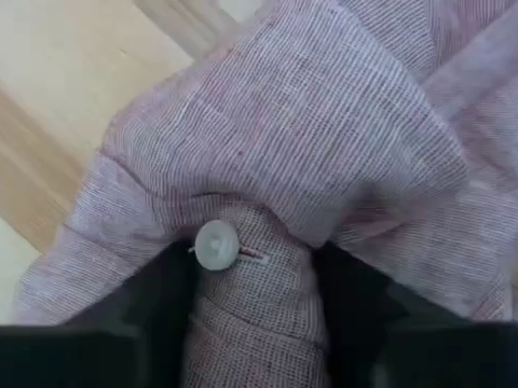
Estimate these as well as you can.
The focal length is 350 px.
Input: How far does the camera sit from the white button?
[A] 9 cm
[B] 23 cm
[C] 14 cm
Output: A
